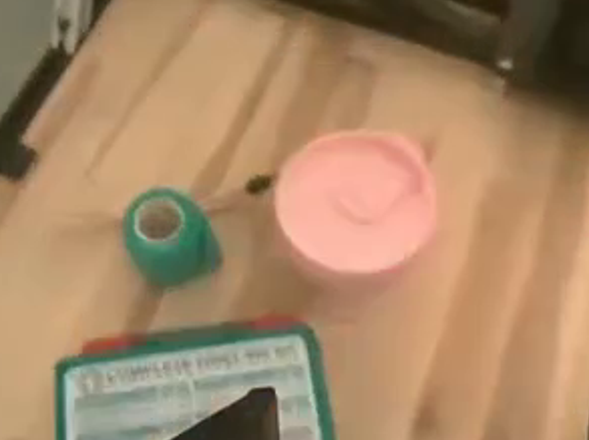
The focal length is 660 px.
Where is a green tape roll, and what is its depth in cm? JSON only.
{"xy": [167, 236], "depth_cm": 40.7}
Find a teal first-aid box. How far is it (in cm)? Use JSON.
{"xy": [141, 388], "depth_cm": 35.4}
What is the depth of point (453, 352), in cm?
43.0
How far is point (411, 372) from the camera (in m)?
0.423
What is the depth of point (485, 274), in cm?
45.3
